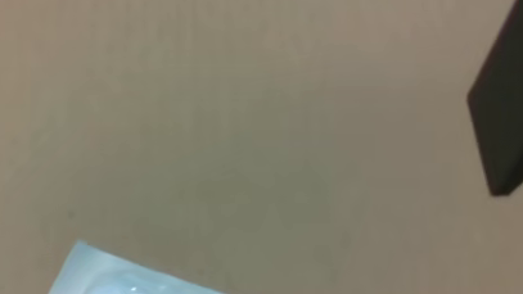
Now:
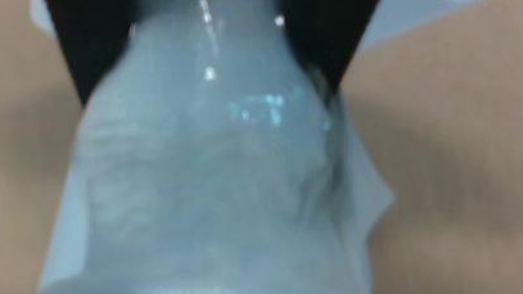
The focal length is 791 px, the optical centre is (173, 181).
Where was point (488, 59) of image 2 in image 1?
out of view
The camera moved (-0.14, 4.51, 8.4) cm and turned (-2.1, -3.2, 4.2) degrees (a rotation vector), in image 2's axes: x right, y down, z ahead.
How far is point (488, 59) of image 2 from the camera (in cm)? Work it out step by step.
Match in image 1: out of view, so can't triangulate
Estimated depth ~ 15.3 cm
